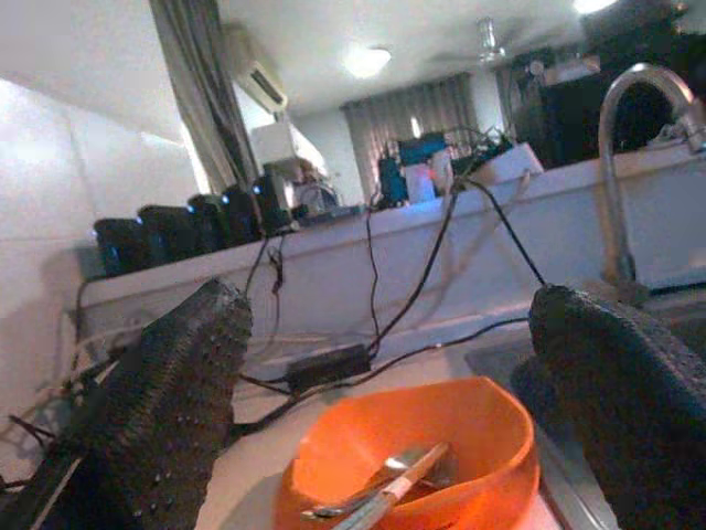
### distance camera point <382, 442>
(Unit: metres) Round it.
I'd say 0.42 metres.

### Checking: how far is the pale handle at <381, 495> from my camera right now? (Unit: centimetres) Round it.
It's roughly 27 centimetres from the lens.

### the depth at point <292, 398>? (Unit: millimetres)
Looks like 626 millimetres.

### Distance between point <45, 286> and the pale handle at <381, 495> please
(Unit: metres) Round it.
Around 0.71 metres, point to point.

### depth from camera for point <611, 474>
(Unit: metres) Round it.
0.07 metres, roughly.

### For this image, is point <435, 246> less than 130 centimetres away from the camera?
Yep

